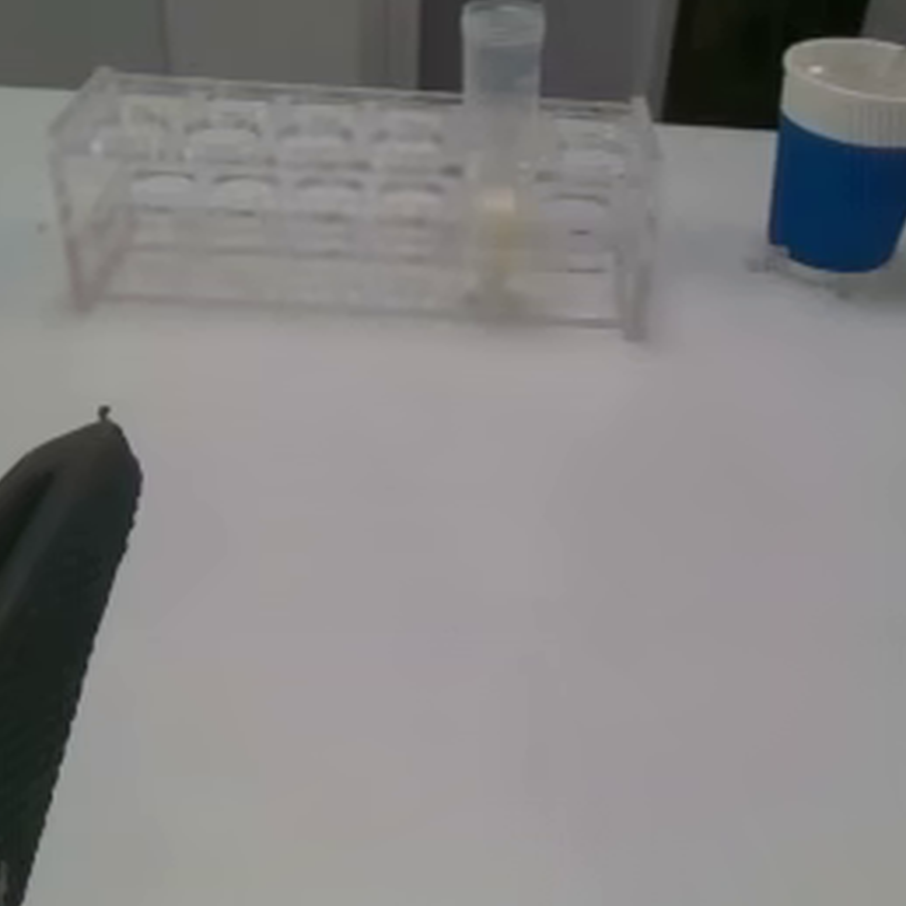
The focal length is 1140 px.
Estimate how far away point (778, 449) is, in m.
0.421
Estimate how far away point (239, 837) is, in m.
0.286
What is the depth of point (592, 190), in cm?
47.0
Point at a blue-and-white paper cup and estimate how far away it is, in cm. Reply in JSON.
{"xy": [876, 92], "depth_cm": 49.7}
